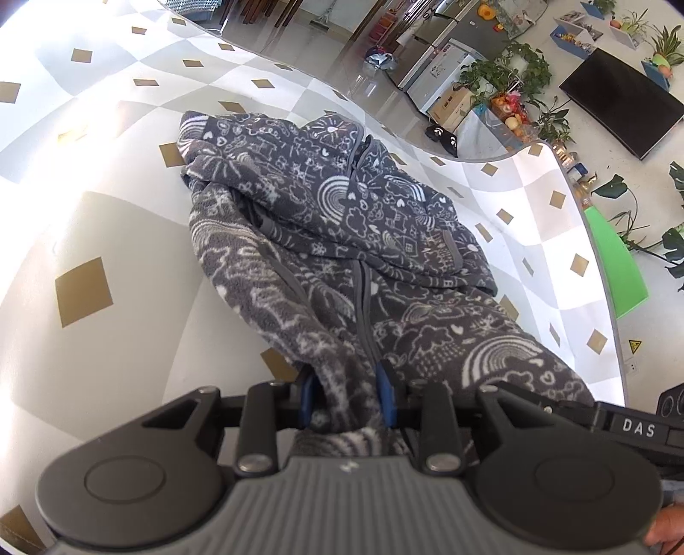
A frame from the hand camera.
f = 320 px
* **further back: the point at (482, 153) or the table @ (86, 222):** the point at (482, 153)
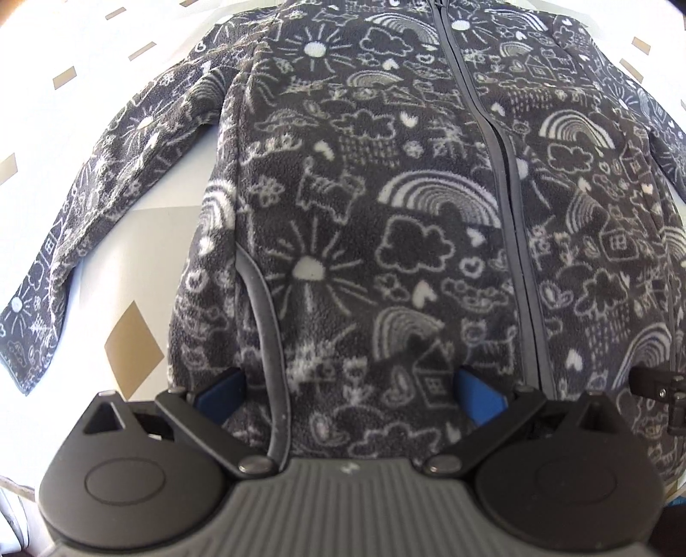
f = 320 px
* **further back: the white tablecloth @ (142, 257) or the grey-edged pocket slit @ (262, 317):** the white tablecloth
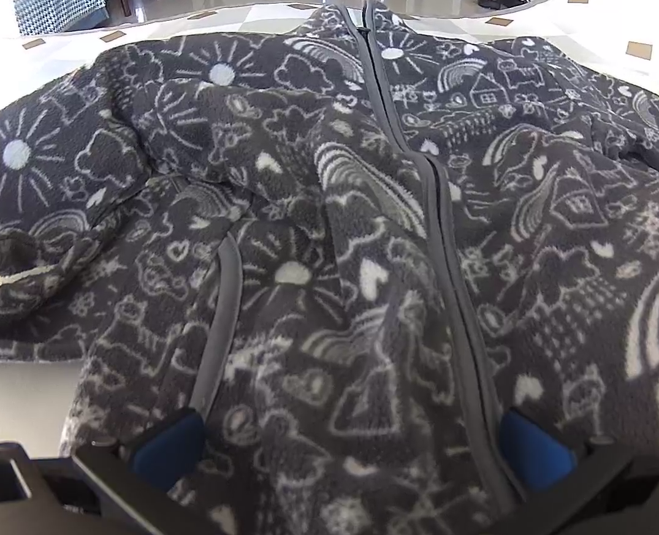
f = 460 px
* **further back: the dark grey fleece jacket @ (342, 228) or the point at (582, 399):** the dark grey fleece jacket @ (342, 228)
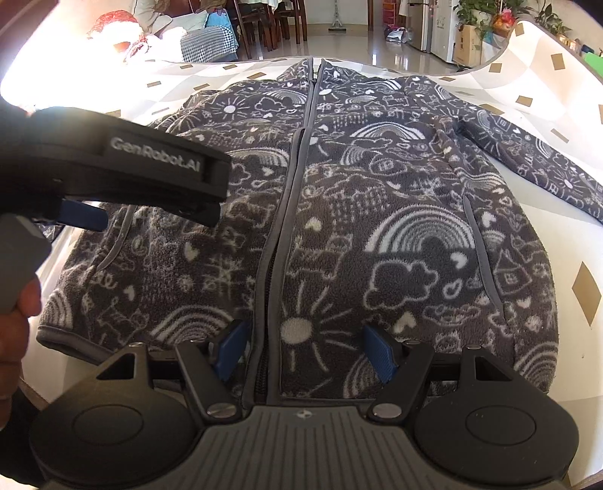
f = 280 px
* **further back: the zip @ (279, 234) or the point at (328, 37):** the point at (328, 37)
